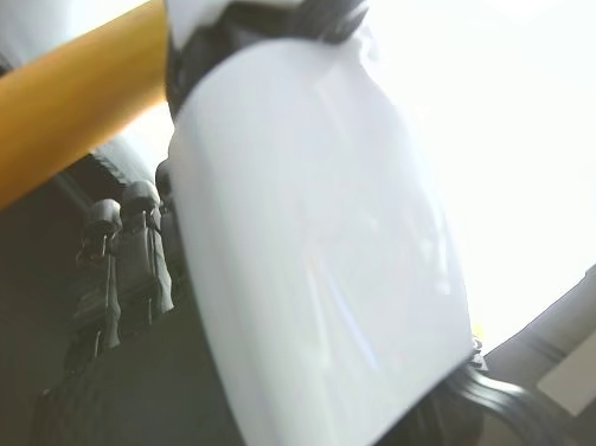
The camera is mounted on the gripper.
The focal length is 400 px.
Which object, pixel 549,324 or pixel 484,249, has more distance to the camera?
pixel 549,324
Which object, pixel 463,94 or pixel 521,168, has more distance to the camera?
pixel 521,168
Could you tell me how far apart pixel 521,168 and pixel 532,95 really are? (Unit: m) Number only.
0.095
From where this photo was taken, how far away is pixel 462,125? (Unit: m) Number only.
0.463
Depth reading at pixel 580,24? (Unit: m) Number only.
0.465
Pixel 532,95 is less than 0.79 metres from camera, true? Reply YES or NO.
YES.
Estimate the true distance between pixel 462,125 and pixel 549,324. (Unit: m) Number only.
2.010
Please estimate how far pixel 580,24 lies from pixel 484,249. (Unit: m) Number only.
0.290
